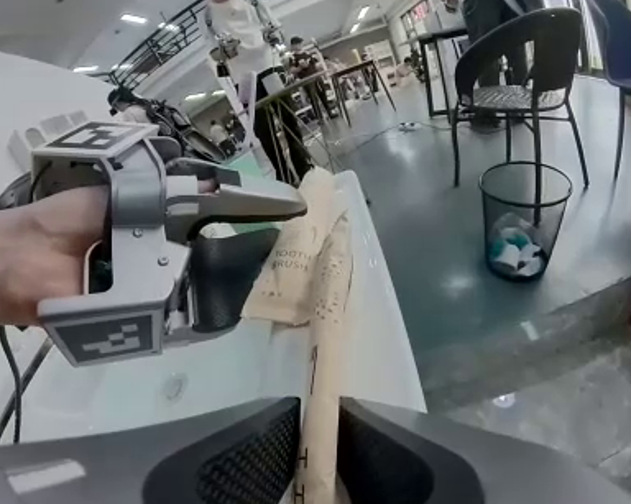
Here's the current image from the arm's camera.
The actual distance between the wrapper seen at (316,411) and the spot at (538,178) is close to 0.955 metres.
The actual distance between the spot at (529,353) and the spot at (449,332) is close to 0.213 metres.
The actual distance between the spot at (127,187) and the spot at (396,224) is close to 1.048 metres.
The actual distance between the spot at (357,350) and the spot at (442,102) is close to 2.887 metres.
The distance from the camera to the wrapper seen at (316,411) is 0.087 metres.
